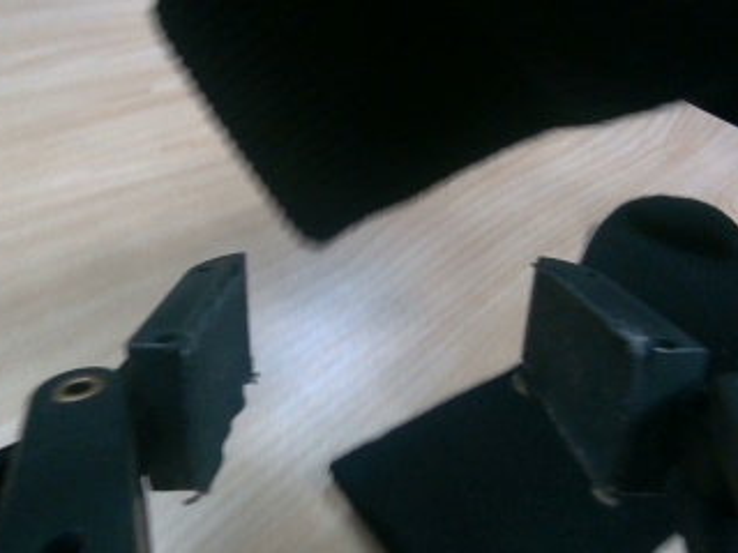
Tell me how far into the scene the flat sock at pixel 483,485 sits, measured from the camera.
Approx. 0.161 m.
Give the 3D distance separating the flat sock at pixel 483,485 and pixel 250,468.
Approx. 0.074 m.
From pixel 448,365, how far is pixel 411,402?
Approx. 0.024 m.
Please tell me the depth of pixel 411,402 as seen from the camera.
Approx. 0.184 m.
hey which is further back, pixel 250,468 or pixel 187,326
Pixel 250,468.
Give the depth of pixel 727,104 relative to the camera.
Approx. 0.457 m.
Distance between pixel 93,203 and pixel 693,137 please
Approx. 0.422 m.
